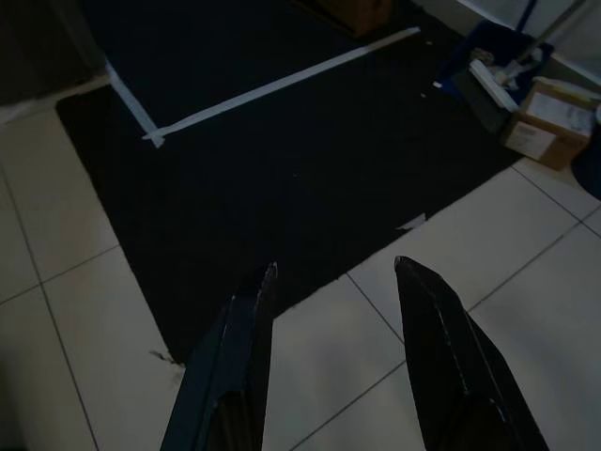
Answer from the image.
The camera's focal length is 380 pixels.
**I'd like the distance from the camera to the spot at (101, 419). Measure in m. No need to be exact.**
0.70

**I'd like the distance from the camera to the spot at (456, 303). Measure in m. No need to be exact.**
0.09

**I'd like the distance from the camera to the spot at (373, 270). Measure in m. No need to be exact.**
0.86

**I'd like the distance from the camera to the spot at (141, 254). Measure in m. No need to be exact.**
0.87

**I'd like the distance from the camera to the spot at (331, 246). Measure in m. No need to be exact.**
0.89

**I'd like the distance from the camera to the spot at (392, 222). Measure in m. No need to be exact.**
0.93

